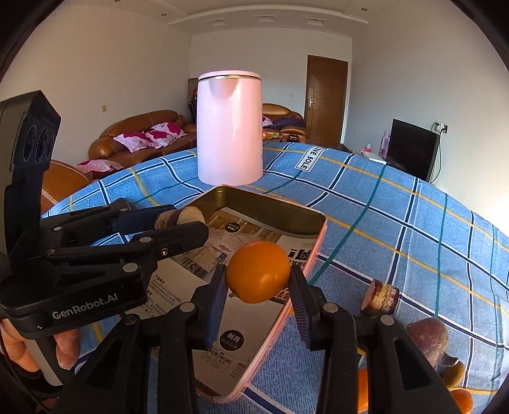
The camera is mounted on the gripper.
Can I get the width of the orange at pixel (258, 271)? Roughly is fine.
About 3 centimeters.
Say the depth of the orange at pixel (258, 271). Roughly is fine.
About 10 centimeters.
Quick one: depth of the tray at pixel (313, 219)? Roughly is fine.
About 21 centimeters.
